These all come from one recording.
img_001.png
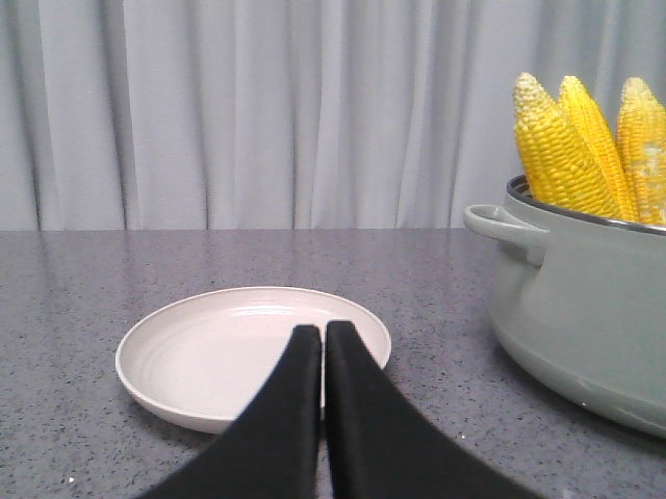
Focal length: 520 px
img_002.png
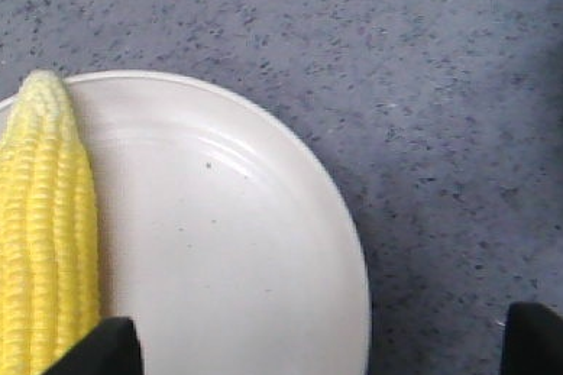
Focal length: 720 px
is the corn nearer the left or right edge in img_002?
Left.
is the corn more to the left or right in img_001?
Right.
